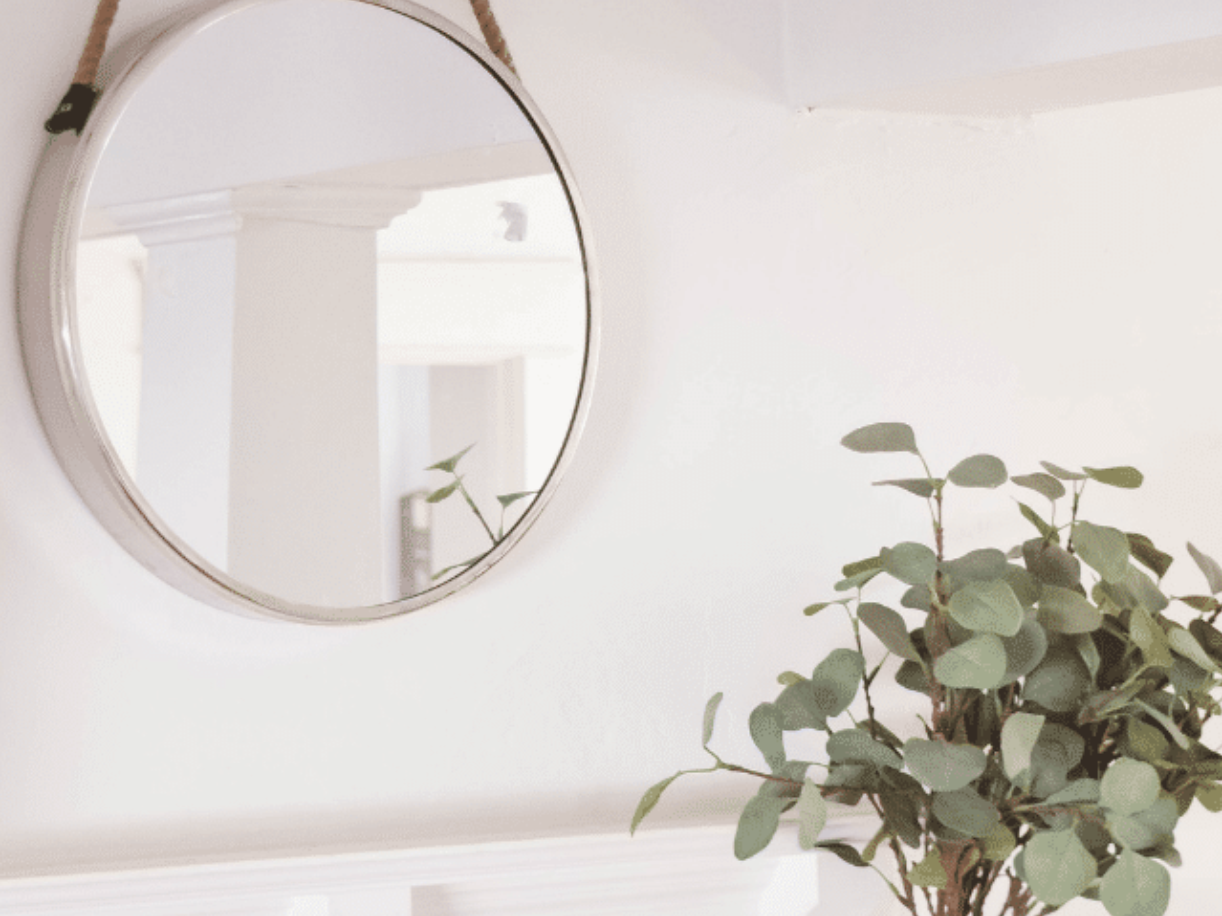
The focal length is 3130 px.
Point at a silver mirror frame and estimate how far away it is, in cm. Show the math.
Pixel: (62, 331)
Edge pixels: (201, 2), (215, 603)
Size in pixels = sqrt((215 - 201)^2 + (603 - 2)^2) = 601 px
True size: about 38.1 cm
Distance = focal length * true size / size in pixels = 3130 * 38.1 / 601 = 198.4 cm
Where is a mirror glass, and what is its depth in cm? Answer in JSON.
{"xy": [327, 301], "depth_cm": 206.9}
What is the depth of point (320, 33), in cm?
209.2
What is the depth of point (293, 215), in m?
2.067
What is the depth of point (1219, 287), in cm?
257.2
